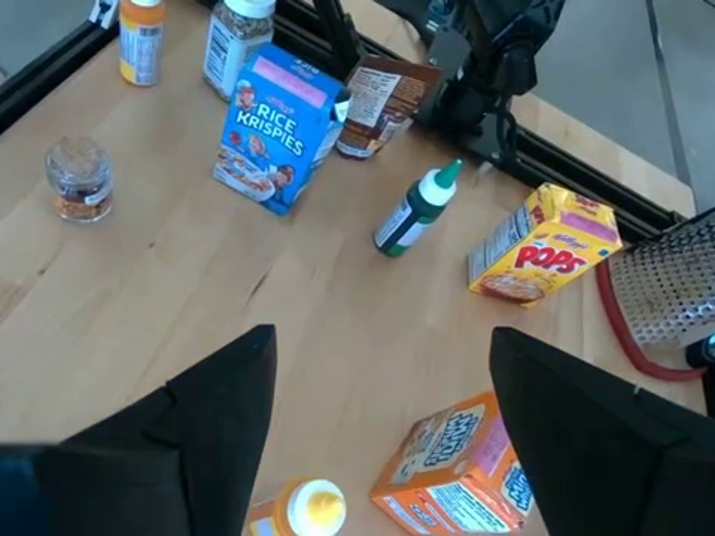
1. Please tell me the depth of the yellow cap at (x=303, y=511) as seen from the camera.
9.2 inches.
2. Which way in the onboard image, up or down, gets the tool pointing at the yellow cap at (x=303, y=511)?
Down.
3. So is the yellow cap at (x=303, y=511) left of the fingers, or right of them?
Left.
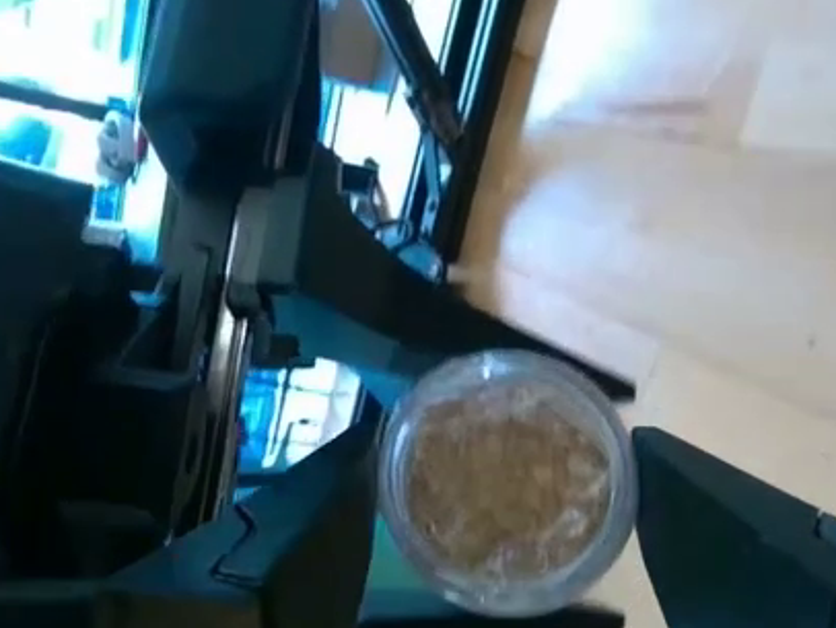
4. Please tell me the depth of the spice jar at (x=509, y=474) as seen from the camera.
4.0 inches.
